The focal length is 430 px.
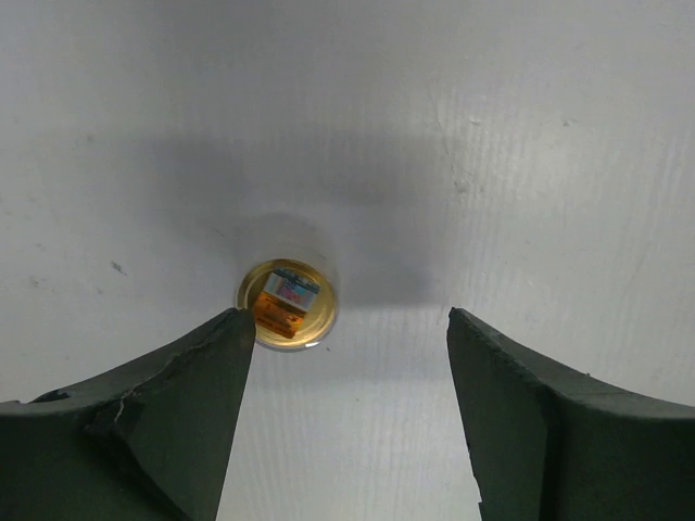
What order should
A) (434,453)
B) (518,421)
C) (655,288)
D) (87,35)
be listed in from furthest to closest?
(434,453) > (655,288) > (87,35) > (518,421)

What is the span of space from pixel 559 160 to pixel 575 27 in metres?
0.04

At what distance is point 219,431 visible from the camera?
0.372 ft

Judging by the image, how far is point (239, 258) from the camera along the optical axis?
0.16m

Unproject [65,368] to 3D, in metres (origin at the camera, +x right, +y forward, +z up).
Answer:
(-0.122, 0.181, -0.045)

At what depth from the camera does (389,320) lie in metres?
0.17

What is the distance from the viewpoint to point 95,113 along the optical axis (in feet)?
0.48

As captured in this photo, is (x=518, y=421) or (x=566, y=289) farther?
(x=566, y=289)

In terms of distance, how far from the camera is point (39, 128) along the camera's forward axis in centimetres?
14.8

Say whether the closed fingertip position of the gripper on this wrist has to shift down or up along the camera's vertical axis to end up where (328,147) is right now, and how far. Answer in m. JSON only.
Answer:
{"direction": "up", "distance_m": 0.059}

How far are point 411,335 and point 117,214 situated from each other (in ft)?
0.40

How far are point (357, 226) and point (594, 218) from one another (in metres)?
0.09

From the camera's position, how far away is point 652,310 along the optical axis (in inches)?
6.74

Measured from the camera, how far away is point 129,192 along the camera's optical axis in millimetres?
155

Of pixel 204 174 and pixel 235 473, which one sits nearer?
pixel 204 174

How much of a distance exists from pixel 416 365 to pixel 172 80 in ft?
0.47

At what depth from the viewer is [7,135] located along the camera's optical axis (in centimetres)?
14.9

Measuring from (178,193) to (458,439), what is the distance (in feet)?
0.52

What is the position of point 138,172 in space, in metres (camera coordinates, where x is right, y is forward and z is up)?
(-0.076, 0.153, 0.034)

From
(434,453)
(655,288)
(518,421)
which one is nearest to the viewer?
(518,421)

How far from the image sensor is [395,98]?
0.14m

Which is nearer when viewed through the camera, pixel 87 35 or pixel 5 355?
pixel 87 35

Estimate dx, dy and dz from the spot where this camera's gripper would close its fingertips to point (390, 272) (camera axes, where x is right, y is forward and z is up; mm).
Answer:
(16, 16, 15)

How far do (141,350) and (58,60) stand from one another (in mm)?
111

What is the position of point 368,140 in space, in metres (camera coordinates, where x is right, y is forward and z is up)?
(0.007, 0.149, 0.043)

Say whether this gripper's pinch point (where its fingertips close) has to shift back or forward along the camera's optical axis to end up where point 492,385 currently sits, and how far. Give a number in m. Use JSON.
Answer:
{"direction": "back", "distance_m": 0.050}

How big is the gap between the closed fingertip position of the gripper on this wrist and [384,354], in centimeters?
3.8
